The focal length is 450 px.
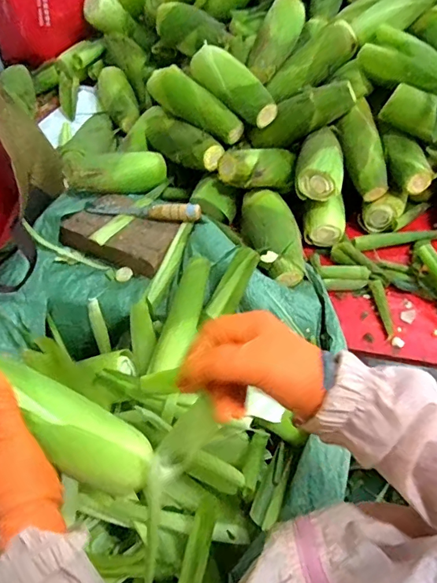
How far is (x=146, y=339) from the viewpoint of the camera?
0.66 m

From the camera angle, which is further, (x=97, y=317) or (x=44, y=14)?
(x=44, y=14)

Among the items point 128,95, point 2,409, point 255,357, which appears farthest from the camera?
point 128,95

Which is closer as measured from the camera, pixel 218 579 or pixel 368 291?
pixel 218 579

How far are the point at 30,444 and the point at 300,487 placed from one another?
0.36 m

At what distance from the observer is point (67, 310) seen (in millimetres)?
749

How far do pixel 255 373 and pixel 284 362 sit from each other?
2.4 cm

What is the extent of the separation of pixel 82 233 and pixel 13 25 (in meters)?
0.64

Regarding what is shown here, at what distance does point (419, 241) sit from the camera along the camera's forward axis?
0.78 m

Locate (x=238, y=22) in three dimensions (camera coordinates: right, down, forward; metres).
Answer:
(0.040, -0.539, 0.905)

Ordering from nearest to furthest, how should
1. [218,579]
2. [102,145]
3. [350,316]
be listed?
[218,579] < [350,316] < [102,145]

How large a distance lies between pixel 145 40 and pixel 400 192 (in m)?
0.69

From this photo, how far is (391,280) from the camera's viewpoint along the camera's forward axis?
28.58 inches

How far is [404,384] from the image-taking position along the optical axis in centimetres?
34.3

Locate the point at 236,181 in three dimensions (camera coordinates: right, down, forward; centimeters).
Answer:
(3.0, -18.3, 74.9)

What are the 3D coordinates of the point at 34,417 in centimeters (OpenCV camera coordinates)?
(-16.1, 11.1, 39.6)

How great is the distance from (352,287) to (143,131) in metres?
0.50

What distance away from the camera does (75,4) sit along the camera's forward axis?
103.6 cm

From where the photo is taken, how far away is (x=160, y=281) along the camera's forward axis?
714mm

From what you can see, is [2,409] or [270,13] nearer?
[2,409]

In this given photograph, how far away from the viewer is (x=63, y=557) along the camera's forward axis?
1.133 ft

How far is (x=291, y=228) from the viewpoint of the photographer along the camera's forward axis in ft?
2.36

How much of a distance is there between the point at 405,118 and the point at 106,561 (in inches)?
31.77
